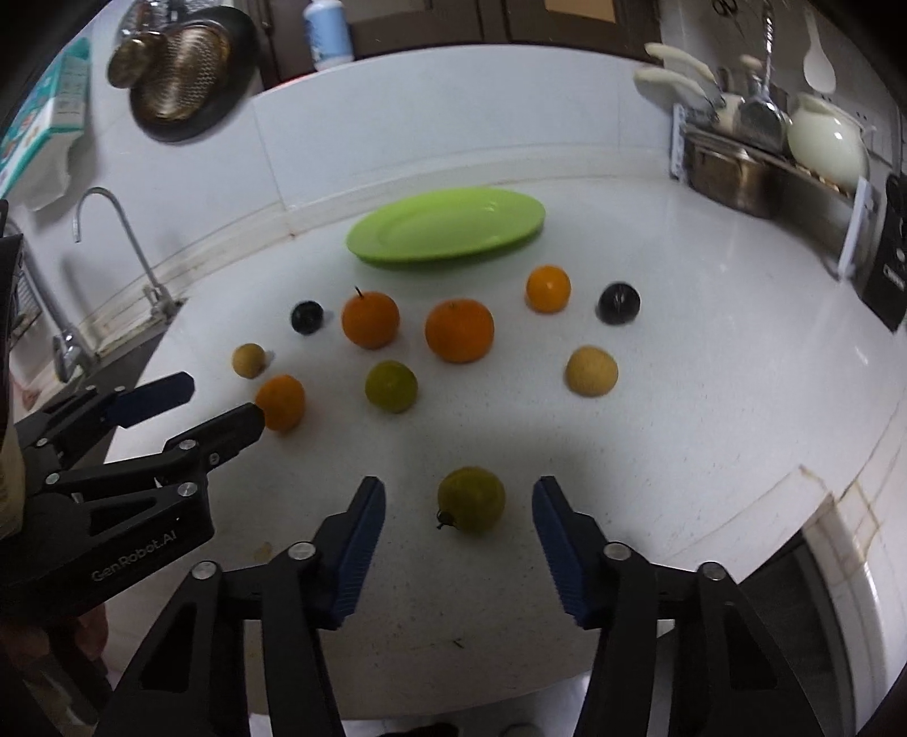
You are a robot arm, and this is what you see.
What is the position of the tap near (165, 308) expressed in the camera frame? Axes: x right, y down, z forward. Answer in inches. (-17.4, -4.8, 14.8)
